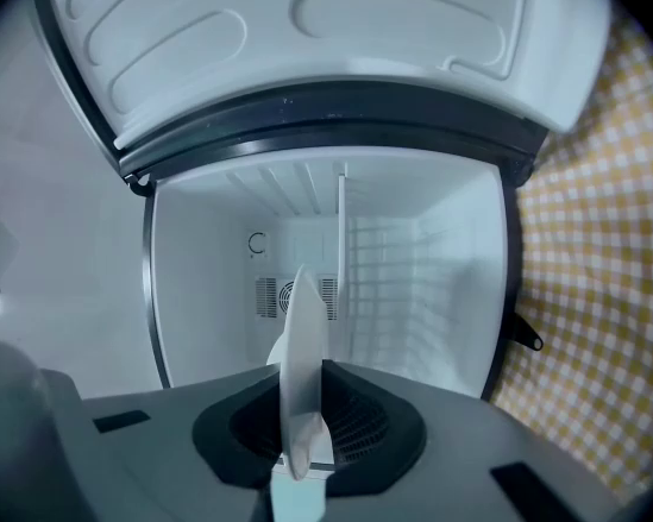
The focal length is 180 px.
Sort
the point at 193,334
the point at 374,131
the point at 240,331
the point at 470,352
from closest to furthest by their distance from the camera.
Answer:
1. the point at 374,131
2. the point at 470,352
3. the point at 193,334
4. the point at 240,331

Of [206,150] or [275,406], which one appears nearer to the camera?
[275,406]

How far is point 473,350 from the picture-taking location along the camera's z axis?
0.565 ft

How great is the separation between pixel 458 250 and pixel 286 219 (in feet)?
1.016

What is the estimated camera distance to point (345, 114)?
111 millimetres

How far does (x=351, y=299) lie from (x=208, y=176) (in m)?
0.318

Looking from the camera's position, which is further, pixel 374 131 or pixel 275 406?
pixel 374 131

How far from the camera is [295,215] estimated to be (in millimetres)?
351

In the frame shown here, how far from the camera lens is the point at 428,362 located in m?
0.275

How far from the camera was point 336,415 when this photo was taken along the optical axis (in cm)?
7.6

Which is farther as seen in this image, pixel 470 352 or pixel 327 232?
pixel 327 232

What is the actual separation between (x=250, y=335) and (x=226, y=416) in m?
0.380

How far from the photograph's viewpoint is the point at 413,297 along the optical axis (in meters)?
0.348

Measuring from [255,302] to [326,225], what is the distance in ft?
0.746

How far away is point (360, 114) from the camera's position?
0.111m

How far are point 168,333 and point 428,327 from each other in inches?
16.49

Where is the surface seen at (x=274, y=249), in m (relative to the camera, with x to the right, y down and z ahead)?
(-0.110, -0.026, 0.370)

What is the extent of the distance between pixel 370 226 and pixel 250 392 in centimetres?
34.7

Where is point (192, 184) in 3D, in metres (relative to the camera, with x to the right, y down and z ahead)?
(-0.165, -0.099, 0.184)

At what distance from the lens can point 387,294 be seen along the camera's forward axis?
0.356 meters

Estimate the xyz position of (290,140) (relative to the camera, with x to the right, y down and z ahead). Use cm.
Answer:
(-3.0, -10.6, 14.2)

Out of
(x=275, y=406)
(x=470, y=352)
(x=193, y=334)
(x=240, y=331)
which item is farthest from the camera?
(x=240, y=331)

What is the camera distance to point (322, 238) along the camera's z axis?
0.362m
